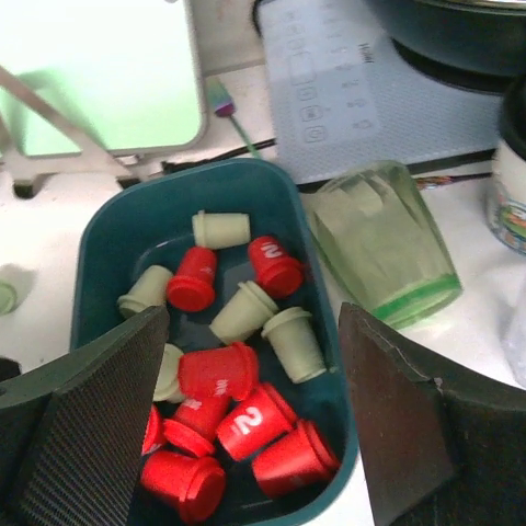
Looking at the picture, is the dark teal plastic storage basket at <138, 230> down or up from the red pod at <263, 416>? Just say which.

Up.

If the robot picked up the red pod, would it need to carry it left or right to reach the dark teal plastic storage basket at <138, 230>?

Left.

Hey, can you tell me if the red pod is narrower than 40 mm?

Yes.

